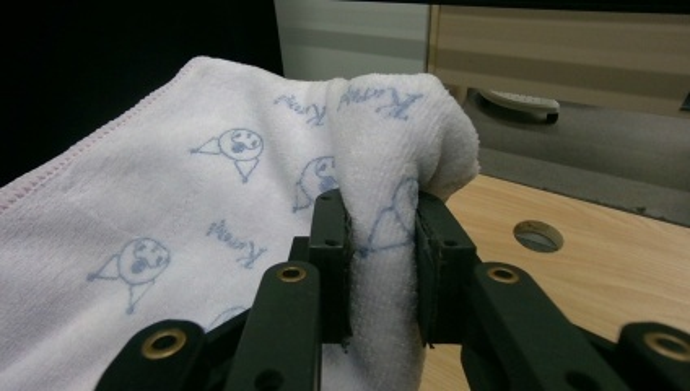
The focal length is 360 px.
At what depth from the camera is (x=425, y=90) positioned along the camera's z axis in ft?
0.301

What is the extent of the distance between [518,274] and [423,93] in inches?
1.93

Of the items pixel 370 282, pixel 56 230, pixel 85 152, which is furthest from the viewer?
pixel 85 152

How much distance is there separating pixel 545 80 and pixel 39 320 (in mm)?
1429

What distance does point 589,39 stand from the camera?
109.0 centimetres

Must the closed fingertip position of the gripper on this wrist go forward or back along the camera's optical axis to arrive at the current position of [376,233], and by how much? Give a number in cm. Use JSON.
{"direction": "back", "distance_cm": 2.6}

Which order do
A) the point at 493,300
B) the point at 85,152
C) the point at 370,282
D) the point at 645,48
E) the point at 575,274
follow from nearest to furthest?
1. the point at 493,300
2. the point at 370,282
3. the point at 85,152
4. the point at 575,274
5. the point at 645,48

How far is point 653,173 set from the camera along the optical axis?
1.350m

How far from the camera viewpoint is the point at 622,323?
297mm

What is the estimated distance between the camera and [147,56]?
3.520 ft

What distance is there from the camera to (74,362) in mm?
89

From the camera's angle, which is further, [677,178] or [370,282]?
[677,178]

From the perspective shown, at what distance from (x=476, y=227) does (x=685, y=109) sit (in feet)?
3.701

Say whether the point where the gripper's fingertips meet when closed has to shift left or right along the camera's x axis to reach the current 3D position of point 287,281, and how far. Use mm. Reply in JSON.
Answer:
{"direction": "left", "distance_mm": 19}

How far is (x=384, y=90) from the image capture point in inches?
3.70

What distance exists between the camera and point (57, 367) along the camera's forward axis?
0.291ft

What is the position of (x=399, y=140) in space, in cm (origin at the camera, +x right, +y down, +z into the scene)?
(1.4, -1.4, 8.9)

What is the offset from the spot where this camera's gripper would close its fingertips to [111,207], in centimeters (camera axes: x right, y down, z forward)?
(-8.5, -0.2, 0.2)

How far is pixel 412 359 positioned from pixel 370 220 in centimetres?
3.5

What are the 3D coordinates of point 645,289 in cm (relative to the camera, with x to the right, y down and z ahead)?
(27.5, 8.6, 32.1)

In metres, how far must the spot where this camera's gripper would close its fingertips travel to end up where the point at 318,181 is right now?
0.020

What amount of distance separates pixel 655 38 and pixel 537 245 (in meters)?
1.064

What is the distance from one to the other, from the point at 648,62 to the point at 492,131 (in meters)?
0.667

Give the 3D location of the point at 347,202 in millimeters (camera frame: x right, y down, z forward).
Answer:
(1, 2, 93)

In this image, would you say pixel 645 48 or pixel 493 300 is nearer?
pixel 493 300

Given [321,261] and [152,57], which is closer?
[321,261]

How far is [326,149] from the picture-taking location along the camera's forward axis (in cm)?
12.2
